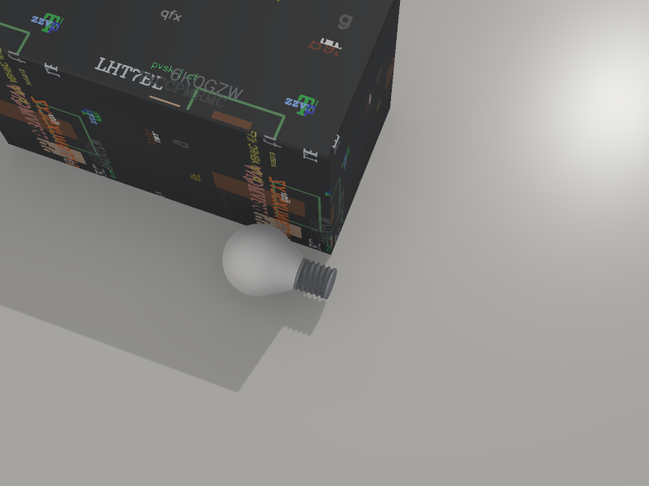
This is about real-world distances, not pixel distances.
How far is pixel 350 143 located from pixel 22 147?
13.7cm

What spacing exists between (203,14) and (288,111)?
0.146 feet

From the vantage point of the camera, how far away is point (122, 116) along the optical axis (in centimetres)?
33.4

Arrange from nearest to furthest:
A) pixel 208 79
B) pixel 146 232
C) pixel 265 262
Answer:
pixel 208 79
pixel 265 262
pixel 146 232

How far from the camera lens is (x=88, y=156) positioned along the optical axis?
37.8 centimetres

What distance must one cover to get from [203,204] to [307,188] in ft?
0.201

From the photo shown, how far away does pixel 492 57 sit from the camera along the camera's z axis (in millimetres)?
410

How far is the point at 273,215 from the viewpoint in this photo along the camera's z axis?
0.364 meters

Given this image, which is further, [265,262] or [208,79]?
[265,262]

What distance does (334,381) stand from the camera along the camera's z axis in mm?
361

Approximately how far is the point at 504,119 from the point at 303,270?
0.342ft

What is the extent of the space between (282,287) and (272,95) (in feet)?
0.241

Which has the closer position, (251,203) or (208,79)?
(208,79)

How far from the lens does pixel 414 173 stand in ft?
1.283

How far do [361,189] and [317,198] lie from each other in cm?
5.5

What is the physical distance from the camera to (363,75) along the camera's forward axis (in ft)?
1.043

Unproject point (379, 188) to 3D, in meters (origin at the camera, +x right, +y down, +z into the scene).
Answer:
(0.020, -0.020, 0.389)

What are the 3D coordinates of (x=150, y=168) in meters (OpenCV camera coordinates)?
(-0.061, -0.026, 0.366)

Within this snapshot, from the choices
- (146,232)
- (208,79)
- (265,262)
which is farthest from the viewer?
(146,232)

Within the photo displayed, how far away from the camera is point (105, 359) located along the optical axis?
36.5cm

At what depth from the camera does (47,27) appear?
12.82 inches

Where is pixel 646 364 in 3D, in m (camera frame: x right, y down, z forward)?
(0.112, 0.042, 0.362)
